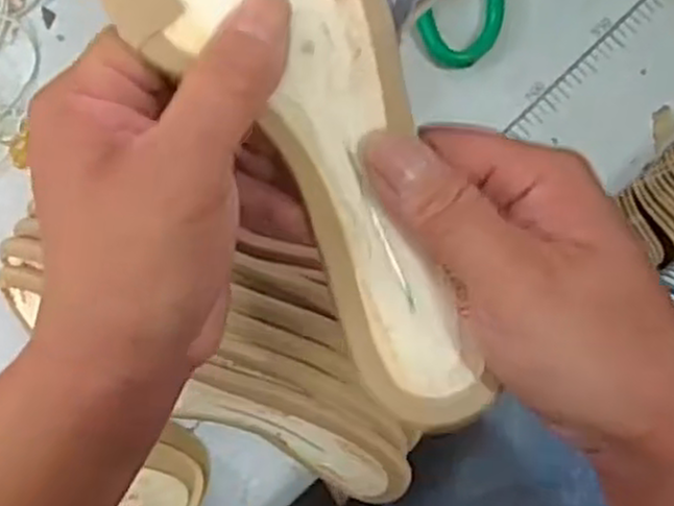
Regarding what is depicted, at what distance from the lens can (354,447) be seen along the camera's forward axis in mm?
404

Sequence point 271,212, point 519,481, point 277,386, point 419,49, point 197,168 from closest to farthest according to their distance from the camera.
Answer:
point 197,168, point 271,212, point 277,386, point 419,49, point 519,481

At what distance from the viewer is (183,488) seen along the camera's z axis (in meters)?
0.419

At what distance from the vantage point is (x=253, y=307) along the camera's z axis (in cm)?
38.9

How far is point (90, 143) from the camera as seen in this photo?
234 millimetres

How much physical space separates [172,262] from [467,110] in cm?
26.1

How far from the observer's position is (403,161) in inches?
10.26

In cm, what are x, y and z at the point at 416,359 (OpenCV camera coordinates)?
(2.6, 3.7, 27.5)

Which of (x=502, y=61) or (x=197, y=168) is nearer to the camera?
(x=197, y=168)

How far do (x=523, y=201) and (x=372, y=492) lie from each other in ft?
0.697

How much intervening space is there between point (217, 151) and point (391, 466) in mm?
232

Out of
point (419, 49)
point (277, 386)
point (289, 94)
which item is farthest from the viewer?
point (419, 49)

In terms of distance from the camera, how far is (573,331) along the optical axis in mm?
242

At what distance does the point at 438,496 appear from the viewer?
510 mm

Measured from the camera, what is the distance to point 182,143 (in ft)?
0.737

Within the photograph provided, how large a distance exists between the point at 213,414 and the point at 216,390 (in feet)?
0.050

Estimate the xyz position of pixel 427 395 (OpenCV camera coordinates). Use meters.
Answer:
(0.030, 0.049, 0.273)

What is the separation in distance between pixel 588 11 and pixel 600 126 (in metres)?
0.064

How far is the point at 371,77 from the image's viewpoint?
0.264m

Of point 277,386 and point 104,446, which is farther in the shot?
point 277,386

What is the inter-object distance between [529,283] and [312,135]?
84 mm

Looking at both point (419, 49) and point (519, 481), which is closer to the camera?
point (419, 49)

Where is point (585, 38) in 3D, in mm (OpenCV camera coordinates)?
(134, -117, 453)
